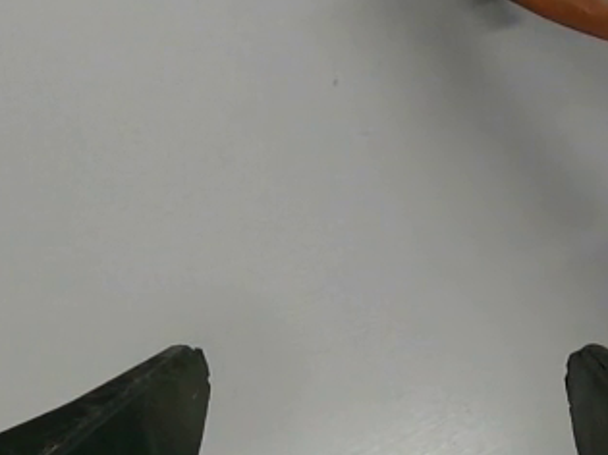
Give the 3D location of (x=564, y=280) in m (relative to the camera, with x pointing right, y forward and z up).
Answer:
(0.174, 0.486, -0.035)

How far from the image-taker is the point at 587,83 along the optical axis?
2.012ft

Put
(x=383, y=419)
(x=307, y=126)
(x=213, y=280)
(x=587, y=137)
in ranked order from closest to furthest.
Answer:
(x=383, y=419), (x=213, y=280), (x=307, y=126), (x=587, y=137)

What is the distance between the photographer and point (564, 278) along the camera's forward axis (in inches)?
19.16

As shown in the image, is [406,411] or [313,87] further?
[313,87]

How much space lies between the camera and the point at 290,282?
1.459 feet

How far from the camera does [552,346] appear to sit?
0.45 metres

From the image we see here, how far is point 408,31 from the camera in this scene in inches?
23.63

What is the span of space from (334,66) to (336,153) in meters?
0.08

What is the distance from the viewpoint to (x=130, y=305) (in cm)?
41.7

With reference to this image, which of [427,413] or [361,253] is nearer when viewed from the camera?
[427,413]

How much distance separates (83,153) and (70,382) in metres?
0.15

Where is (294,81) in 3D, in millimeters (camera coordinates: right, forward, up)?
(-5, 540, 101)

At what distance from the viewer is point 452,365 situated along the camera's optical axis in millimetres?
433

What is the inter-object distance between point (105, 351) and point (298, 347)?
100 mm

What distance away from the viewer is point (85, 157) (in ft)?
1.54

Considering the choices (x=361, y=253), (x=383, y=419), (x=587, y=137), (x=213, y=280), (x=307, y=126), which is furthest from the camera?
(x=587, y=137)

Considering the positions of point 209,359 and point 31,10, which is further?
point 31,10

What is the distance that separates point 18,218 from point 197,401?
31.8 cm

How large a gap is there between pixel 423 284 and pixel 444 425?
9.2cm

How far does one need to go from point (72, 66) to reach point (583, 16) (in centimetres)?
43.0

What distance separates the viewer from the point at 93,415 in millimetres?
108

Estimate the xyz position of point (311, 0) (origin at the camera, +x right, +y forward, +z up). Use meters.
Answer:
(0.008, 0.596, 0.174)
